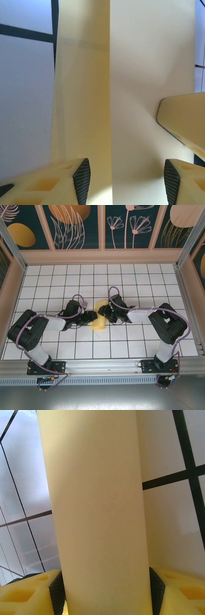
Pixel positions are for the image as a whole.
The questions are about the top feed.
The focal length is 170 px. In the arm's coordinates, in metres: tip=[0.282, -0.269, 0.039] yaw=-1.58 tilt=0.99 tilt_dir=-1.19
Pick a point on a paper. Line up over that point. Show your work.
Paper: pixel (151, 64)
Going straight down, the gripper lands at: (112, 160)
Gap right in the picture ≈ 0.035 m
Gap up in the picture ≈ 0.057 m
Picture right, in the arm's axes = (cos(yaw), sin(yaw)) = (cos(-1.58), sin(-1.58)) = (-0.009, -1.000)
Picture up, in the arm's axes = (-sin(yaw), cos(yaw)) = (1.000, -0.009)
Move = gap right × picture right + gap up × picture up = 0.035 × (-0.009, -1.000) + 0.057 × (1.000, -0.009) = (0.057, -0.036) m
Goal = tip + move = (0.282, -0.269) + (0.057, -0.036) = (0.339, -0.305) m
Length of the move = √(0.057² + (-0.036)²) = 0.067 m
Already lined up (within 0.02 m)? 0.067 ≥ 0.02, so no
